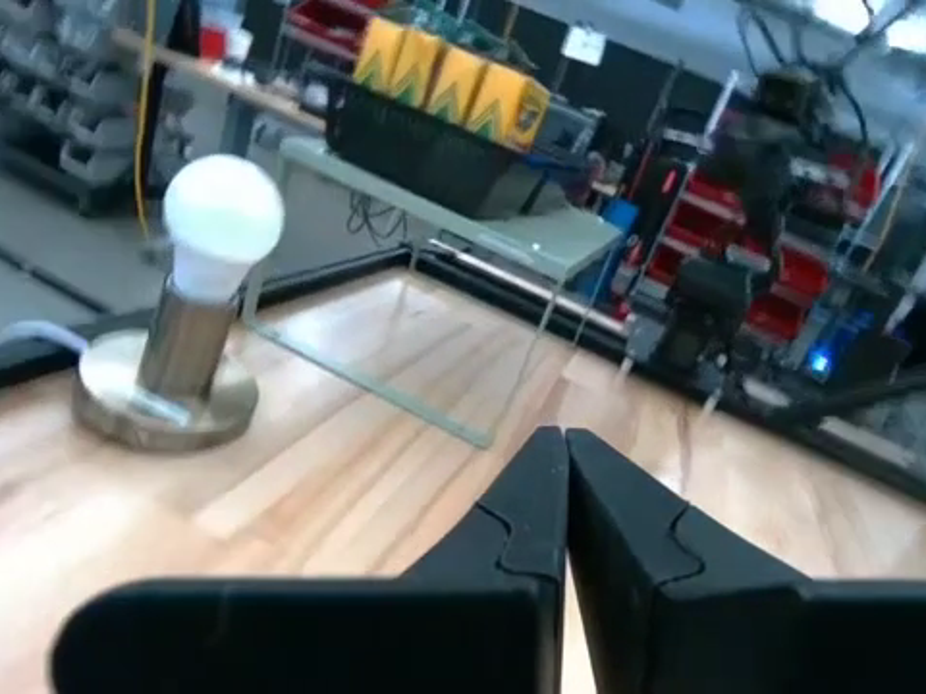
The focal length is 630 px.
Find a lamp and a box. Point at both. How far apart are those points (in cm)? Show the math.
Lamp: at (166, 396), depth ≈ 34.7 cm
Box: at (514, 99), depth ≈ 40.3 cm
Offset in the image plane ≈ 27.1 cm
Depth offset = 40.3 - 34.7 = 5.6 cm
Distance = √(offset in the image plane² + depth offset²) = √(27.1² + 5.6²) = 27.7 cm
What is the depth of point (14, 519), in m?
0.268
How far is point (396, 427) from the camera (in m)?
0.450
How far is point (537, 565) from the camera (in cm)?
6.1
